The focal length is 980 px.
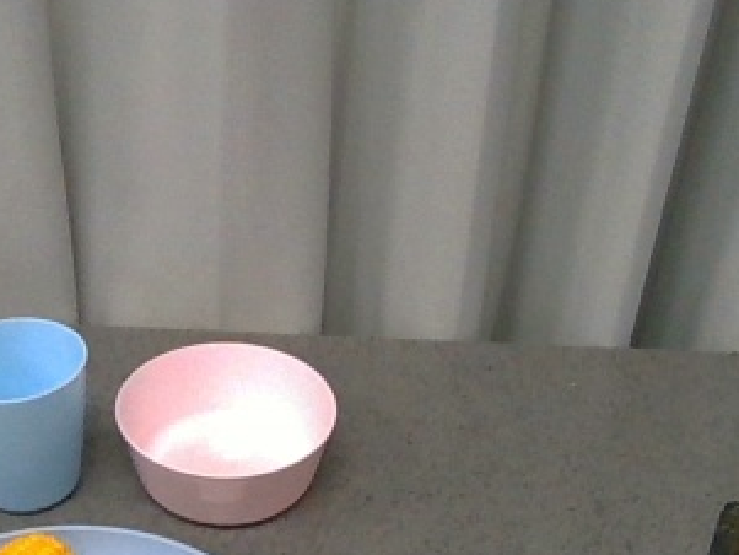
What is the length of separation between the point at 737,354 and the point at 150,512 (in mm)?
419

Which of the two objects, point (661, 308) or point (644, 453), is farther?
point (661, 308)

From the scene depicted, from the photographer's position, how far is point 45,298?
2.150ft

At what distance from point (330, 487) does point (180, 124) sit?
0.24 m

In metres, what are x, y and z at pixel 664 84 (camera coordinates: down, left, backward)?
(-0.116, -0.174, -0.628)

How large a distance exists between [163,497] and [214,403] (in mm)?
83

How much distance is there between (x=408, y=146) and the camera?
0.63m

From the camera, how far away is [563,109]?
65.9 cm

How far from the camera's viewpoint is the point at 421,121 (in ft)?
2.05

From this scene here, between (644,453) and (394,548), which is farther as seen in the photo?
(644,453)

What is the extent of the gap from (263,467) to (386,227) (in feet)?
0.65

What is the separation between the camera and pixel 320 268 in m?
0.67

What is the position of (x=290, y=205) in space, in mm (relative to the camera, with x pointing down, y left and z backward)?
(-47, 52, -638)

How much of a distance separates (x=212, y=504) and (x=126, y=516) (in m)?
0.05

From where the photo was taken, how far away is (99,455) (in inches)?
21.45

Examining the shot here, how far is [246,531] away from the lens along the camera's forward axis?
505mm

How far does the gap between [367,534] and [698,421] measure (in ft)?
0.78

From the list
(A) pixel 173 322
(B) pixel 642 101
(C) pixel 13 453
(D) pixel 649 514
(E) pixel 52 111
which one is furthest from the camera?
(A) pixel 173 322

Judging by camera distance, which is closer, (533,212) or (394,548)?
(394,548)

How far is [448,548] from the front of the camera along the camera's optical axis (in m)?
0.51

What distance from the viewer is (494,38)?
599 millimetres

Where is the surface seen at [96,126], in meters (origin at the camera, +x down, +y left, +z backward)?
(-0.096, 0.173, -0.607)

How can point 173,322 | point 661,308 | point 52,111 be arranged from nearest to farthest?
point 52,111 < point 173,322 < point 661,308
